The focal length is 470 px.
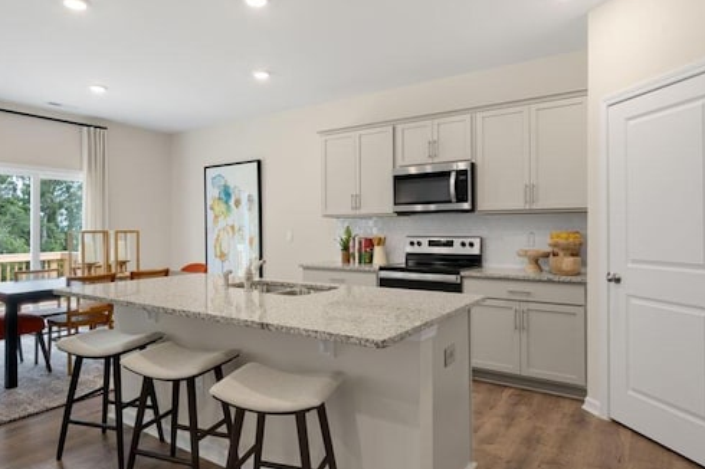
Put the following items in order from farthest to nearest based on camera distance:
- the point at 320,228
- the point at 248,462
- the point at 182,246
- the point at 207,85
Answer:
the point at 182,246 > the point at 320,228 > the point at 207,85 > the point at 248,462

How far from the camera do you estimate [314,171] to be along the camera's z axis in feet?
17.6

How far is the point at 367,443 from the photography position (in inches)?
78.2

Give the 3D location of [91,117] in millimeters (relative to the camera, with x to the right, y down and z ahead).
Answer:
(-3299, -1480, 5692)

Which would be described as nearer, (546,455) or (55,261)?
(546,455)

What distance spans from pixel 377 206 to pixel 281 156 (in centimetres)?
170

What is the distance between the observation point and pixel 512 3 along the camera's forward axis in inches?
120

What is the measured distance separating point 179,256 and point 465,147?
448 centimetres

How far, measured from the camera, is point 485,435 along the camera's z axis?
2.88 m

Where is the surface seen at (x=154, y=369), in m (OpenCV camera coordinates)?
(-0.89, 0.60, 2.05)

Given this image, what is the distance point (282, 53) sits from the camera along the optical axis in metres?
3.77

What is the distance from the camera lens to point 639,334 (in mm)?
2891

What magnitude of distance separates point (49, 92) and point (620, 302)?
17.5 ft

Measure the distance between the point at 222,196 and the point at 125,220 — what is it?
136 cm

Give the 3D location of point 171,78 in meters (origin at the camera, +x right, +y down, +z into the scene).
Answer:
(-1.69, -1.46, 4.27)

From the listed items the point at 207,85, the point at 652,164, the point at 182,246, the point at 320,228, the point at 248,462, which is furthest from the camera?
the point at 182,246

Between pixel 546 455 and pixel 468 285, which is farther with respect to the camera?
pixel 468 285

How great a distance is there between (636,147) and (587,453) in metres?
1.76

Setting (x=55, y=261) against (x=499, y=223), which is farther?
(x=55, y=261)

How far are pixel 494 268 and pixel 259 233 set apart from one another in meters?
2.90

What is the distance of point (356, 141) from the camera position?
4.67 metres

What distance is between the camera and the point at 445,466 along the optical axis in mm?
2161

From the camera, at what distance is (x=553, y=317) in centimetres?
349
